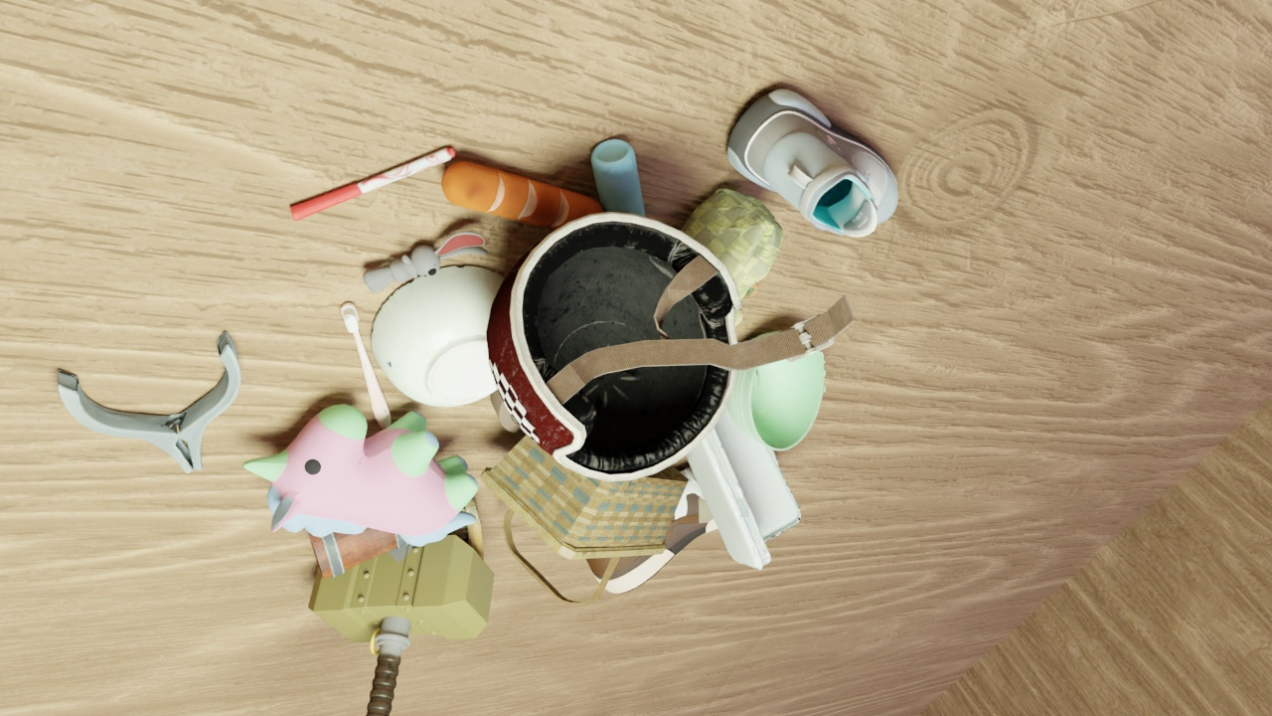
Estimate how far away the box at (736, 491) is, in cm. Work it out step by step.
Edges: (706, 434), (768, 563)
True size: about 18.1 cm
Size in pixels = sqrt((768 - 706)^2 + (563 - 434)^2) = 143 px
Focal length: about 910 px
Distance = focal length * true size / size in pixels = 910 * 18.1 / 143 = 115.2 cm
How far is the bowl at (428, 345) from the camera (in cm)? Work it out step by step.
Edges: (440, 268), (439, 407)
True size: about 13.5 cm
Size in pixels = sqrt((440 - 439)^2 + (407 - 268)^2) = 139 px
Distance = focal length * true size / size in pixels = 910 * 13.5 / 139 = 88.4 cm
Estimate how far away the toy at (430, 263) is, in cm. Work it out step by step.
Edges: (364, 282), (484, 240)
True size: about 11.5 cm
Size in pixels = sqrt((484 - 364)^2 + (282 - 240)^2) = 127 px
Distance = focal length * true size / size in pixels = 910 * 11.5 / 127 = 82.4 cm
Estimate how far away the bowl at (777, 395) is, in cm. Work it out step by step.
Edges: (778, 361), (778, 451)
True size: about 11.2 cm
Size in pixels = 451 - 361 = 90 px
Distance = focal length * true size / size in pixels = 910 * 11.2 / 90 = 113.2 cm
